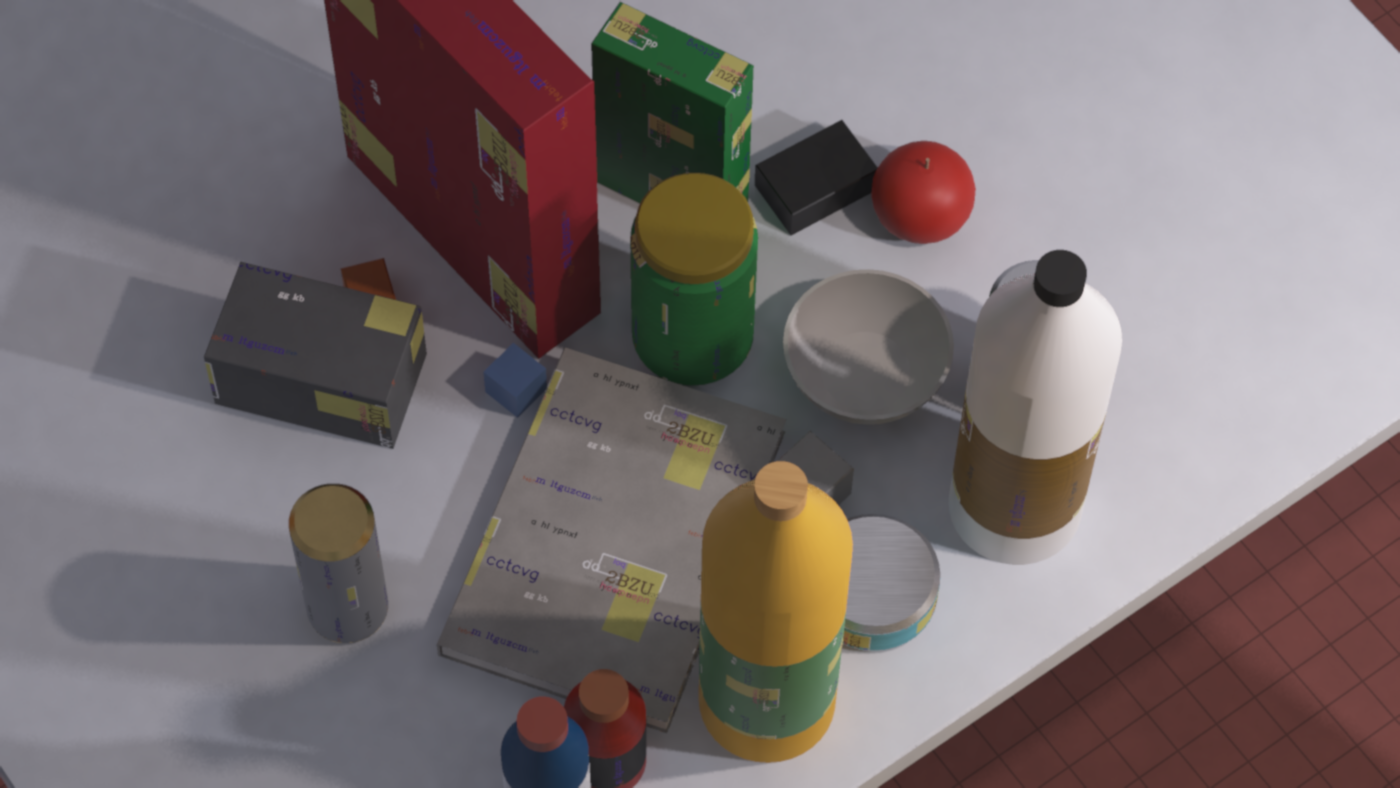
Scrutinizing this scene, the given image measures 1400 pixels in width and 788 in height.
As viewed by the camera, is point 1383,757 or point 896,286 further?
point 1383,757

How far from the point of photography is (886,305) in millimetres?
2416

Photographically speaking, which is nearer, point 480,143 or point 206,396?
point 480,143

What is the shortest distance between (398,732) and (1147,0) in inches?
29.80

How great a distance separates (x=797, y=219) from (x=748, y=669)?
16.01 inches

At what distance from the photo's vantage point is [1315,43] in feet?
8.330

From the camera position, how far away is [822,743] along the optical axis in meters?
2.291

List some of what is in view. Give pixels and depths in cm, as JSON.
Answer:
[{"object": "can", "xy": [339, 562], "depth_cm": 220.7}, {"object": "bottle", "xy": [1033, 412], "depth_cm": 215.9}]

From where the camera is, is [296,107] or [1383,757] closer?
[296,107]

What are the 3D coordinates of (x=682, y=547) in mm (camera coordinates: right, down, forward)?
(-11, 99, 2333)

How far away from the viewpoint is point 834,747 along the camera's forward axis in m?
2.290

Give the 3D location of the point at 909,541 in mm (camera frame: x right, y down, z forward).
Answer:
(135, 95, 2318)

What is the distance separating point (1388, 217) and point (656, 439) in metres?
0.534

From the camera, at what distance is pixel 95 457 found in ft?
7.809

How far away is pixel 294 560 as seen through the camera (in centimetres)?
234.7

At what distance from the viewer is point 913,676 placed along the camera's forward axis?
7.588 feet

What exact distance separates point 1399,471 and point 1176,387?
0.881 m

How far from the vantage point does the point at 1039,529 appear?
90.72 inches
